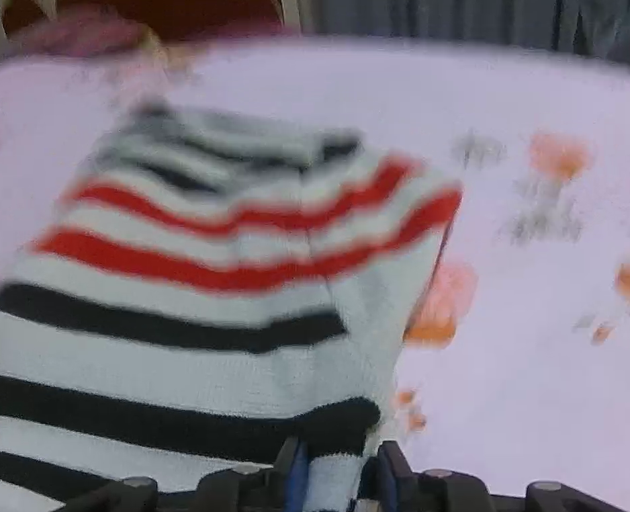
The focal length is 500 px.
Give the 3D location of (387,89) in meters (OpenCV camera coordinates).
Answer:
(0.057, -0.138, 0.393)

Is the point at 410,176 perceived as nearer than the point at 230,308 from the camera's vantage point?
No

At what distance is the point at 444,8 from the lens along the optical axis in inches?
53.33

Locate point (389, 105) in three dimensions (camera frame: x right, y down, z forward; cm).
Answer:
(5.4, -11.6, 36.7)

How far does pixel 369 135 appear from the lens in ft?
1.090

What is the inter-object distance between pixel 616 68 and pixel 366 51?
44.79 inches

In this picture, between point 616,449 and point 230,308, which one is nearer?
point 616,449

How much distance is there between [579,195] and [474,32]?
4.365ft

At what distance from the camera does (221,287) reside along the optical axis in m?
0.196

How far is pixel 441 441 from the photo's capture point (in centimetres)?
16.1

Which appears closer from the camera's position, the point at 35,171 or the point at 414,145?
the point at 414,145

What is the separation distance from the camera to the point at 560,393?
0.545 feet

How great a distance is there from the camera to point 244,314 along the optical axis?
0.186 meters

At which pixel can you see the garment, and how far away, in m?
(195, 293), 0.196 m

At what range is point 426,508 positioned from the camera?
3.41 inches

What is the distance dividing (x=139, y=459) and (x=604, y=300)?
20.1 centimetres

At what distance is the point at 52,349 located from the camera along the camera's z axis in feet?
0.564

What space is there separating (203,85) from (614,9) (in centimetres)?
129.9
